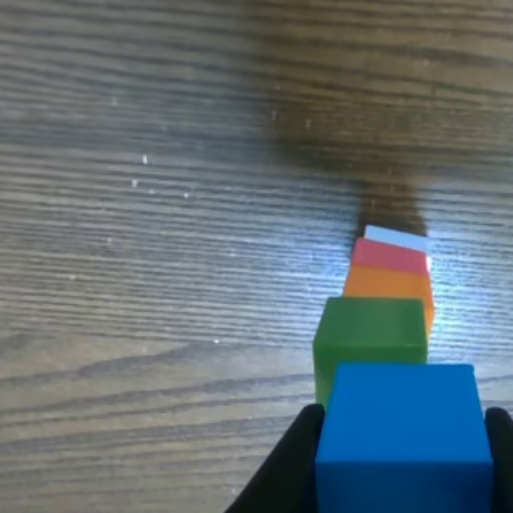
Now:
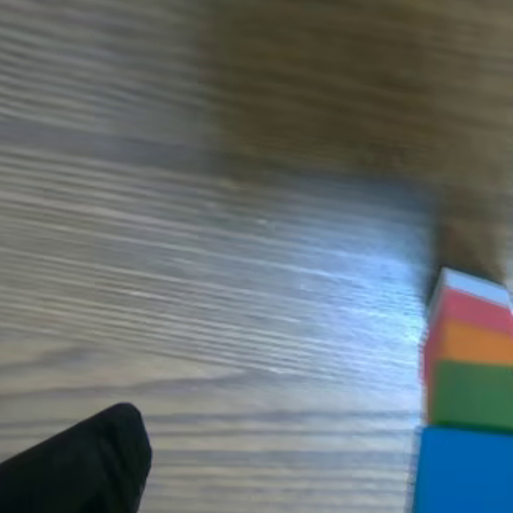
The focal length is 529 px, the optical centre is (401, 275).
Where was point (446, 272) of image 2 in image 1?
[368, 229]
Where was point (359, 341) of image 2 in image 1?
[293, 305]
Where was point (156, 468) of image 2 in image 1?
[112, 449]
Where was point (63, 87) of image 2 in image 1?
out of view
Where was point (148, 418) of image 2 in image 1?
[96, 400]
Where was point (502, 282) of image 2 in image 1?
[425, 234]
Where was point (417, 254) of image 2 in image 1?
[339, 214]
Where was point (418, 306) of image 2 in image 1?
[348, 265]
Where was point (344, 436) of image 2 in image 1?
[291, 401]
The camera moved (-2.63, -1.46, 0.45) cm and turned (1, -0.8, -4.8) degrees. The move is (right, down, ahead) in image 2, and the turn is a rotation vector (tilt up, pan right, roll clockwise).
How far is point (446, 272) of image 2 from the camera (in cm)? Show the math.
Match in image 1: (368, 229)
Lens distortion: small
With the camera's turn undone = (368, 229) rotated by (-1, 0.8, 4.8) degrees = (379, 236)
Disparity in x = 379 - 446 = -67 px
Pixels from centre = 379 - 401 = -22 px
Depth = (focal length · move right - pixels from centre · move ahead) / disparity = (529 · (-2.63) - (-22) · 0.45) / (-67) = (-1391.27 - (-9.9)) / (-67) = -1381.37 / (-67) = 20.6 cm
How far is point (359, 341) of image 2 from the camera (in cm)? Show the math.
Match in image 1: (293, 305)
Lens distortion: small
With the camera's turn undone = (293, 305) rotated by (-1, 0.8, 4.8) degrees = (298, 305)
Disparity in x = 298 - 359 = -61 px
Pixels from centre = 298 - 401 = -103 px
Depth = (focal length · move right - pixels from centre · move ahead) / disparity = (529 · (-2.63) - (-103) · 0.45) / (-61) = (-1391.27 - (-46.35)) / (-61) = -1344.92 / (-61) = 22.0 cm
